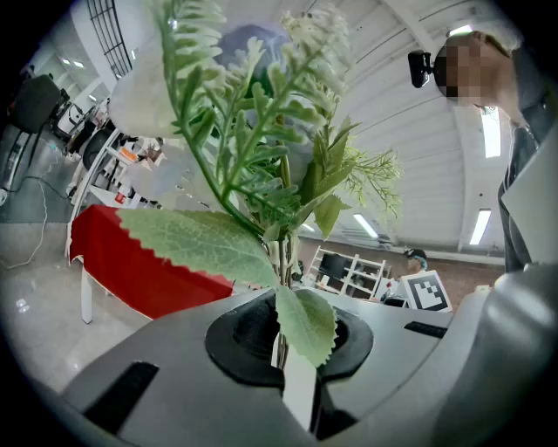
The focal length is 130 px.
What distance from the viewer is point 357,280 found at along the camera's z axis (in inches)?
153.11

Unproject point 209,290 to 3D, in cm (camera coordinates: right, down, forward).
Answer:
(-33.3, 31.1, 52.5)

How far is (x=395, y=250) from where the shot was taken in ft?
11.24

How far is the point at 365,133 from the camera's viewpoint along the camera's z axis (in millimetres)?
1454

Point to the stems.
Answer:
(283, 262)

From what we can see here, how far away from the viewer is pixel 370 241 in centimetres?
404.8

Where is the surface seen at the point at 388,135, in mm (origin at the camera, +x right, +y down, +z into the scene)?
(1461, -1199, 1312)

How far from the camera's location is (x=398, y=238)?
11.006 ft

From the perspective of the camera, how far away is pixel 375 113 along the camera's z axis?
1153 mm

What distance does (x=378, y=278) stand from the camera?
122.12 inches

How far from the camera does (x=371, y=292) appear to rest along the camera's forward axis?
120.72 inches
